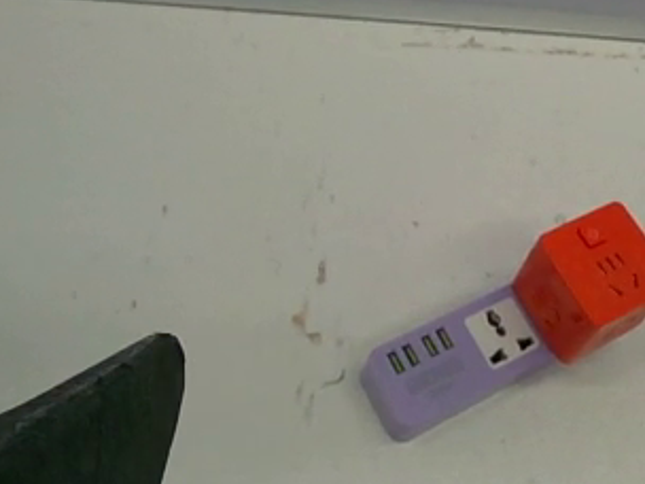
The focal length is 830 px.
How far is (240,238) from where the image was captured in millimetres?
515

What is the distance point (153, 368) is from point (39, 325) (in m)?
0.37

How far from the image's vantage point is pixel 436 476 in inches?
18.00

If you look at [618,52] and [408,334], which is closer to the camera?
[408,334]

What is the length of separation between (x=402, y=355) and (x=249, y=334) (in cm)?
9.1

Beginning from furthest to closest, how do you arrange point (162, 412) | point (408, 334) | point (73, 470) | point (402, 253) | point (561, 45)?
point (561, 45) → point (402, 253) → point (408, 334) → point (162, 412) → point (73, 470)

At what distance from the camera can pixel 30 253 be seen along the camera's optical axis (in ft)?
1.65

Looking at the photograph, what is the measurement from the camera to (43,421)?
10.9 cm

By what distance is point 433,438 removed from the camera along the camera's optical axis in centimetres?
46.6

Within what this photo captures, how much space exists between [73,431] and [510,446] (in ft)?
1.28

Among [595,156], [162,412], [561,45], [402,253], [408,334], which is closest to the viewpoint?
[162,412]

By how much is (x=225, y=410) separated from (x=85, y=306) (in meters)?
0.10

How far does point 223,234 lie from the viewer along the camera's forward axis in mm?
515

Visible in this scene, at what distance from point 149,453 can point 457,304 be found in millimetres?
380

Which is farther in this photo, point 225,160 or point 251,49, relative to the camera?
point 251,49

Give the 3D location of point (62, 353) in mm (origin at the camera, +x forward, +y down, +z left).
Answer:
(479, 59, 137)

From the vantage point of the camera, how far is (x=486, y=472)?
459 millimetres

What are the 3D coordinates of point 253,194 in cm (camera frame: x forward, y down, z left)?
(52.9, -3.0, 4.1)

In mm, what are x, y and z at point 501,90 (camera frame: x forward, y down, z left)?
(579, -109, -128)

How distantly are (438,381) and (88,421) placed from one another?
349 mm

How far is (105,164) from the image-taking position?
53.2 centimetres

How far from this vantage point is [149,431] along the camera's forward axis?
0.14 meters
